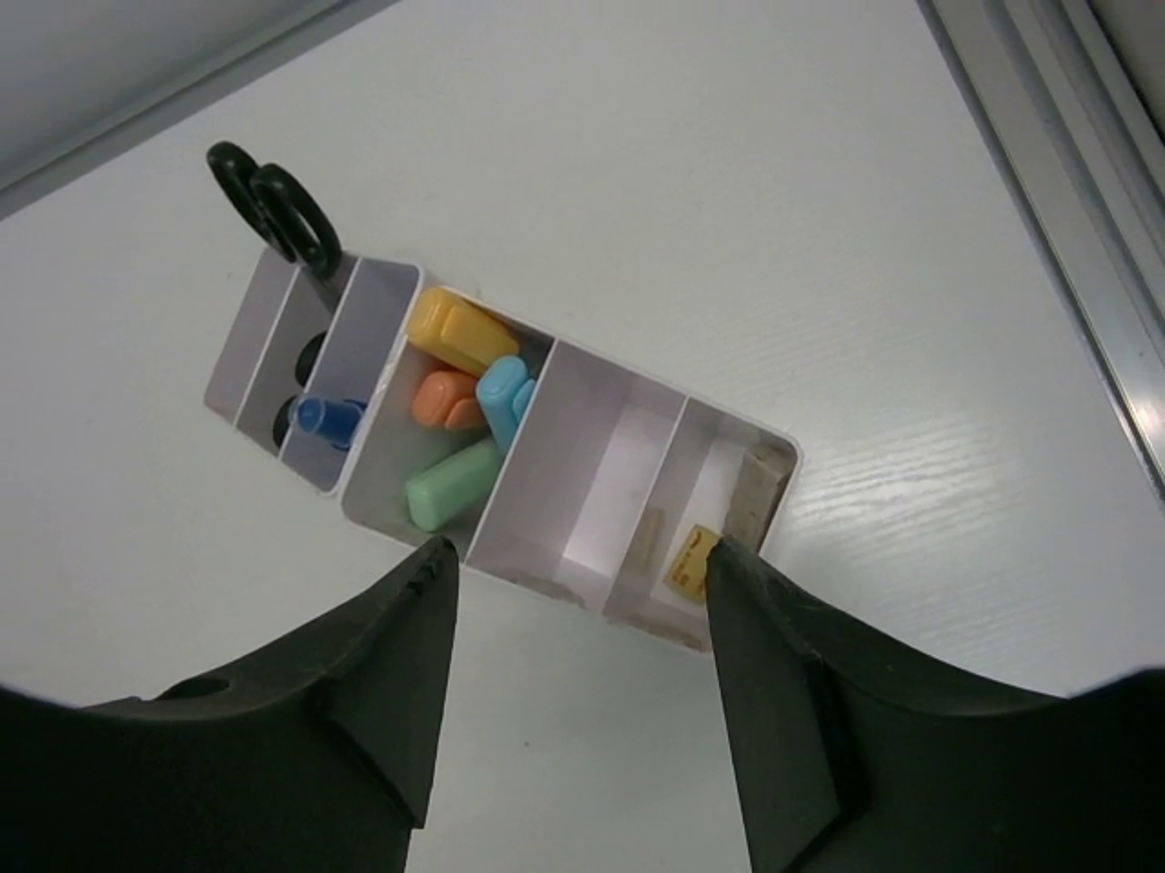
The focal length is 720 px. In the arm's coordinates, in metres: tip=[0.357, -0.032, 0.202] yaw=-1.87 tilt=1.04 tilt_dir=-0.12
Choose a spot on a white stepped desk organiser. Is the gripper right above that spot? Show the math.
White stepped desk organiser: at (601, 479)
Spot straight below the gripper: (715, 559)
Error right in the picture ≈ -0.056 m
Error up in the picture ≈ 0.041 m
Picture right, in the arm's axes = (cos(yaw), sin(yaw)) = (cos(-1.87), sin(-1.87)) = (-0.295, -0.956)
Picture up, in the arm's axes = (-sin(yaw), cos(yaw)) = (0.956, -0.295)
Move = error right × picture right + error up × picture up = -0.056 × (-0.295, -0.956) + 0.041 × (0.956, -0.295) = (0.056, 0.041) m
New position = tip + move = (0.357, -0.032) + (0.056, 0.041) = (0.413, 0.009) m
Distance to move = √(0.056² + 0.041²) = 0.069 m
Lined up (within 0.02 m)? 0.069 ≥ 0.02, so no
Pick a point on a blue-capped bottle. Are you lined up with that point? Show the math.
Blue-capped bottle: at (328, 417)
Spot straight below the gripper: (715, 559)
Error right in the picture ≈ -0.128 m
Error up in the picture ≈ 0.055 m
Picture right, in the arm's axes = (cos(yaw), sin(yaw)) = (cos(-1.87), sin(-1.87)) = (-0.295, -0.956)
Picture up, in the arm's axes = (-sin(yaw), cos(yaw)) = (0.956, -0.295)
Move = error right × picture right + error up × picture up = -0.128 × (-0.295, -0.956) + 0.055 × (0.956, -0.295) = (0.090, 0.106) m
New position = tip + move = (0.357, -0.032) + (0.090, 0.106) = (0.447, 0.074) m
Distance to move = √(0.090² + 0.106²) = 0.139 m
Lined up (within 0.02 m)? 0.139 ≥ 0.02, so no
